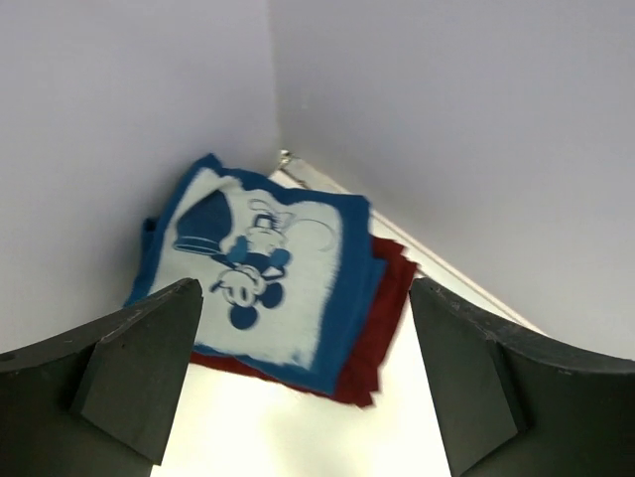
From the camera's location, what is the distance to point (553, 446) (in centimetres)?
6.3

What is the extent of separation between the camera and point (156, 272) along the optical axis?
15.00 inches

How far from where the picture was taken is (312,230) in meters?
0.390

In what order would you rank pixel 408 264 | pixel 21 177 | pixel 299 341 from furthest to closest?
pixel 408 264
pixel 299 341
pixel 21 177

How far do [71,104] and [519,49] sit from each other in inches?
11.61

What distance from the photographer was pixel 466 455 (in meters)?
0.097

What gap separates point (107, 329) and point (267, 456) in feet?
1.153

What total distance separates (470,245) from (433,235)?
4.9 centimetres

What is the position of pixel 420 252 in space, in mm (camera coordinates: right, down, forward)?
(126, 11, 489)

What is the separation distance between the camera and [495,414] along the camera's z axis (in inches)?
3.18

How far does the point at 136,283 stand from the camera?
0.389 m

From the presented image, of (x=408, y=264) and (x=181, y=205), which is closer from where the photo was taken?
(x=181, y=205)

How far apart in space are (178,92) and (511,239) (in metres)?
0.335

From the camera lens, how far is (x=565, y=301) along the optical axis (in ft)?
1.274

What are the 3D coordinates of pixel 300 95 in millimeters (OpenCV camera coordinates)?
(-22, -163, 426)

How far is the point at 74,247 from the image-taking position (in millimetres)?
349

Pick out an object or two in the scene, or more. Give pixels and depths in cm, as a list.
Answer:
- folded maroon t-shirt [385, 313]: 41.4 cm
- folded navy t-shirt [268, 263]: 38.1 cm

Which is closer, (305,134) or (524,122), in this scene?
(524,122)
